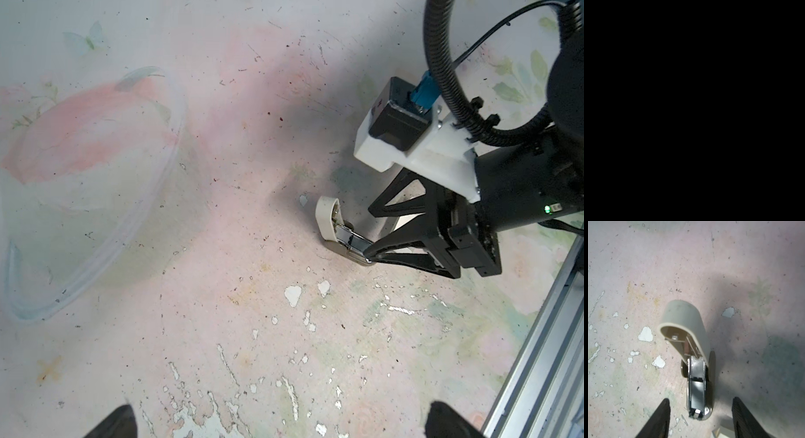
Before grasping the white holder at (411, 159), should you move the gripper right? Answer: yes
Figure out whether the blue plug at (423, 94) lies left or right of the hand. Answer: right
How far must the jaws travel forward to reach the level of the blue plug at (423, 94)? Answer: 5 inches
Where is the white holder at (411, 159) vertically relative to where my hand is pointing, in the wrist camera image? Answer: 2 inches up
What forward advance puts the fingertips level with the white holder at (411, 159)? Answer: 5 inches
